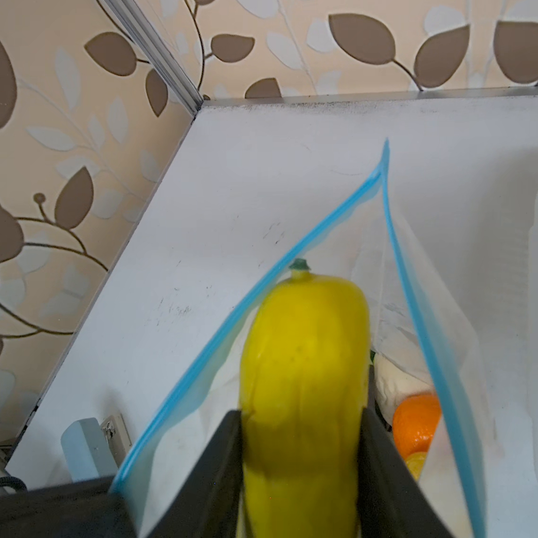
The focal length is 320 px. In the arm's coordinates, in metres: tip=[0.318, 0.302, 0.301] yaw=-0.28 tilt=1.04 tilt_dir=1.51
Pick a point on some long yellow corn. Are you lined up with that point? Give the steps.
Long yellow corn: pixel (305, 344)
Spot straight below the gripper: (296, 426)
Gap right in the picture ≈ 0.011 m
Gap up in the picture ≈ 0.017 m
Picture right, in the arm's axes = (cos(yaw), sin(yaw)) = (cos(-0.28), sin(-0.28)) = (0.961, -0.276)
Picture up, in the arm's axes = (-sin(yaw), cos(yaw)) = (0.276, 0.961)
Move = gap right × picture right + gap up × picture up = 0.011 × (0.961, -0.276) + 0.017 × (0.276, 0.961) = (0.015, 0.013) m
Goal = tip + move = (0.318, 0.302) + (0.015, 0.013) = (0.333, 0.315) m
Distance to move = √(0.015² + 0.013²) = 0.01985 m
Lined up (within 0.02 m)? 0.01985 < 0.02, so yes
